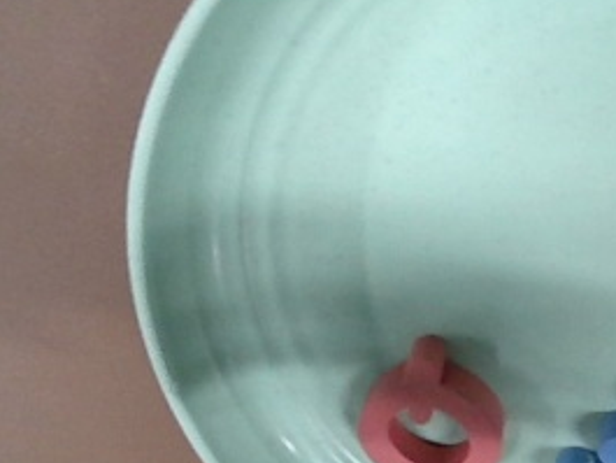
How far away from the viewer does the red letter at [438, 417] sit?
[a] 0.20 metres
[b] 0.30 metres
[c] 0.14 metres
a
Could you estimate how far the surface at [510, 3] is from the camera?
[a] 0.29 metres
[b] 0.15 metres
b
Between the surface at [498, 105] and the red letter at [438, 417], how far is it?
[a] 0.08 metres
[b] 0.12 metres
a
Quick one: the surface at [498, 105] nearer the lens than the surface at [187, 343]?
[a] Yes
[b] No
a
